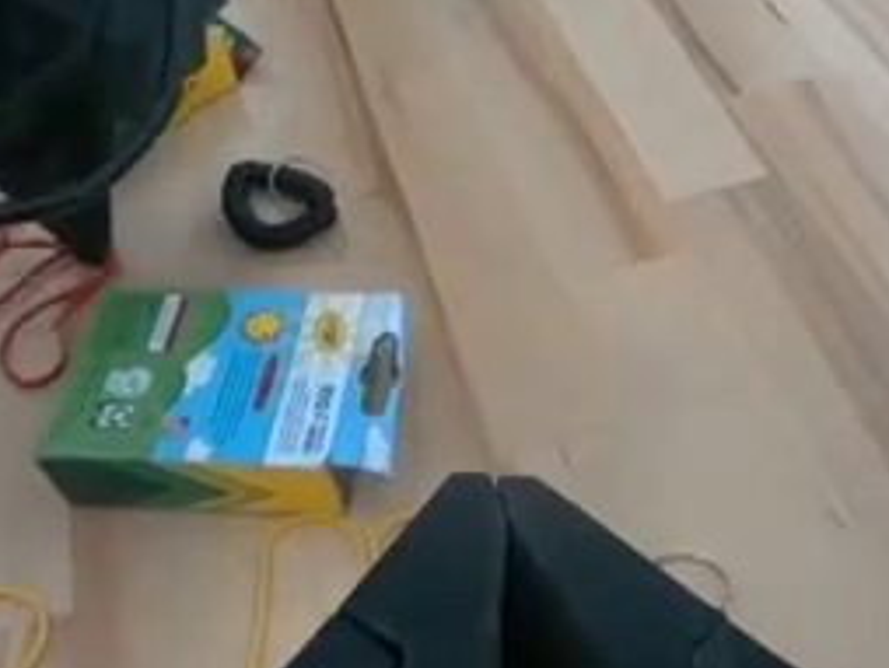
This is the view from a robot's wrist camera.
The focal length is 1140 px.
I'd like the distance from the camera to the box at (229, 386). A rough figure will do.
36 centimeters
What's the overall length of the box at (229, 386)? A rough figure will do.
11 centimeters
